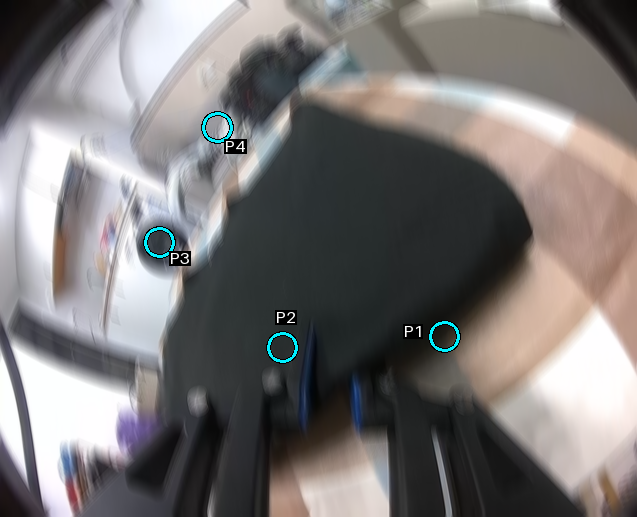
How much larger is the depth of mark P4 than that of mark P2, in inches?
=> around 63.3 inches
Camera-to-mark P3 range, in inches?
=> around 65.3 inches
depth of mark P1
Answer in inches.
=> around 3.9 inches
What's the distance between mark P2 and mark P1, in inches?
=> around 3.5 inches
